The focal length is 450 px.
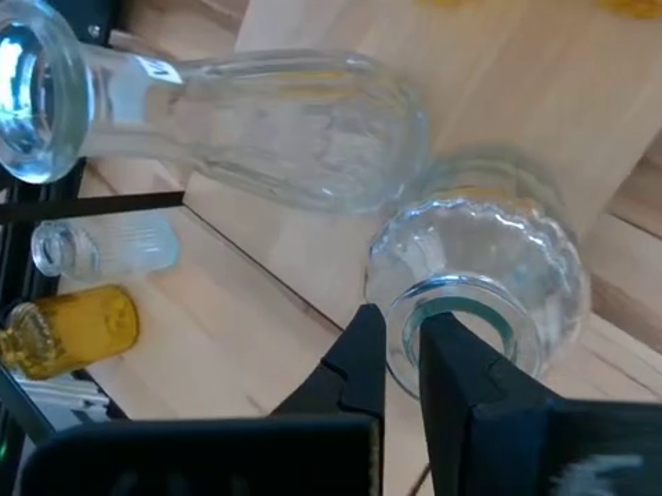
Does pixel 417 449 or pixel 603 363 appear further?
pixel 417 449

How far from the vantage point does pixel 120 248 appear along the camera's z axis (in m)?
0.326

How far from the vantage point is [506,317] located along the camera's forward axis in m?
0.097

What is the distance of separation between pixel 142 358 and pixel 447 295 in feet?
1.217

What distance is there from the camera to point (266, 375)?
1.077 feet

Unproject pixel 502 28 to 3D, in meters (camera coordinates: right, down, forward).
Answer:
(0.068, -0.087, 0.172)

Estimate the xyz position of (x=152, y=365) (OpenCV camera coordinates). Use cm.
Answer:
(-15.5, 10.3, 39.7)

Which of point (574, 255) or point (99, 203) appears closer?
point (574, 255)

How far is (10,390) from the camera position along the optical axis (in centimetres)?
13.7

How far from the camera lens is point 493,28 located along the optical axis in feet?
0.572

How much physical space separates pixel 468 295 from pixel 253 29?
0.200m

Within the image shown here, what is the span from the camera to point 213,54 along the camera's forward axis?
0.311 meters

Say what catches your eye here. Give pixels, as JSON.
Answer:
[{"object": "ribbed clear vase", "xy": [498, 276]}]

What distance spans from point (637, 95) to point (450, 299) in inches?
4.74

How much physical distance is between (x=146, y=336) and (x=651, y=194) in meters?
0.379

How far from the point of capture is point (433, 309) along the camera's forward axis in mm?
98

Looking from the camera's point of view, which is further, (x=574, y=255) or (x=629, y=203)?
(x=629, y=203)

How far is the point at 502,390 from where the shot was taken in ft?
0.208
